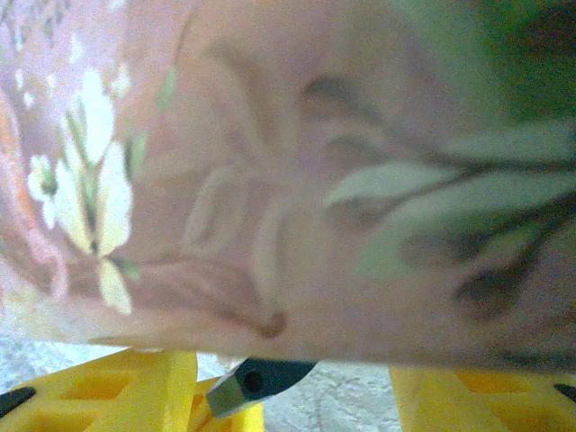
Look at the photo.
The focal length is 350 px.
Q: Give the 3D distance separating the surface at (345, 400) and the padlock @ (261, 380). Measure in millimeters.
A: 60 millimeters
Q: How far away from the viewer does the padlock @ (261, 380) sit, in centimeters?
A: 9.5 centimeters
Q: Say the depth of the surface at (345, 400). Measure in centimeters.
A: 13.9 centimeters
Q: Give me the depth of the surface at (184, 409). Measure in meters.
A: 0.085 meters
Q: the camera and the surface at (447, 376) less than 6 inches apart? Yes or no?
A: Yes
